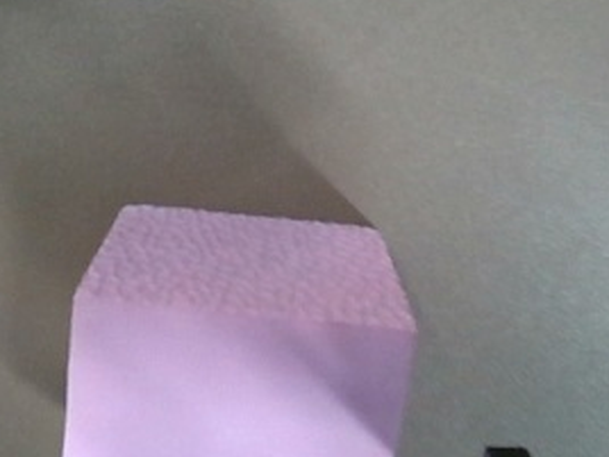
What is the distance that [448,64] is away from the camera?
0.653 ft

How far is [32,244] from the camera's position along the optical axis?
20.9 cm

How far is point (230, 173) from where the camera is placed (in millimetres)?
205

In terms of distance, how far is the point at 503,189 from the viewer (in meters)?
0.21

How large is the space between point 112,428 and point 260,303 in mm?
34

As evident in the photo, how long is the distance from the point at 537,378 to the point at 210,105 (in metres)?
0.10

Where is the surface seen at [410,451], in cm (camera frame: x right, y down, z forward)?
(2.6, 5.6, 22.9)

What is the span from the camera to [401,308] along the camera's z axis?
0.537 feet

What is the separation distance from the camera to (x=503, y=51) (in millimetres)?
199

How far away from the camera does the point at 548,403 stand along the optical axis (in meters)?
0.23

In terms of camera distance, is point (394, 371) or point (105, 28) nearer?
point (394, 371)

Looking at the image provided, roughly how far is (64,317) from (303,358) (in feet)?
0.28

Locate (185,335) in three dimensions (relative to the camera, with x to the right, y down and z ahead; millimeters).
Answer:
(-21, 18, 153)

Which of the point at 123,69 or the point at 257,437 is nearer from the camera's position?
the point at 257,437

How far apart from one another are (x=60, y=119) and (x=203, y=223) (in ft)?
0.14

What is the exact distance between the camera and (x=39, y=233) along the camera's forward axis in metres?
0.21

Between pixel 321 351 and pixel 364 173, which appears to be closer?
pixel 321 351

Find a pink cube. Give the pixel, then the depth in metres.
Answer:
[237, 442], 0.159 metres
